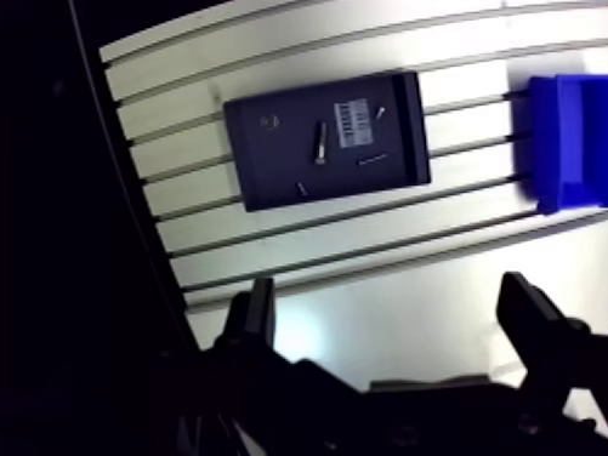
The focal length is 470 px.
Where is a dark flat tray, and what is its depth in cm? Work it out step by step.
Location: (267, 164)
Edge pixels: (233, 156), (424, 125)
Span in pixels = sqrt((424 - 233)**2 + (156 - 125)**2) = 193 px
Physical span ~ 20.9 cm
Distance = focal length * physical span / span in pixels = 470 * 20.9 / 193 = 50.9 cm
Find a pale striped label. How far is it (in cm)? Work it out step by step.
Location: (350, 119)
Edge pixels: (350, 101), (357, 146)
Span in pixels = sqrt((357 - 350)**2 + (146 - 101)**2) = 46 px
Physical span ~ 5.2 cm
Distance = focal length * physical span / span in pixels = 470 * 5.2 / 46 = 53.1 cm
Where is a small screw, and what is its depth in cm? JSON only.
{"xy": [381, 113], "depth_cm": 49.6}
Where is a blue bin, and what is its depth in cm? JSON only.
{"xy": [578, 138], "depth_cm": 50.0}
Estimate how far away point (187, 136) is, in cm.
52.0
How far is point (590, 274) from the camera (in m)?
0.553
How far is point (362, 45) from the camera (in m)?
0.479
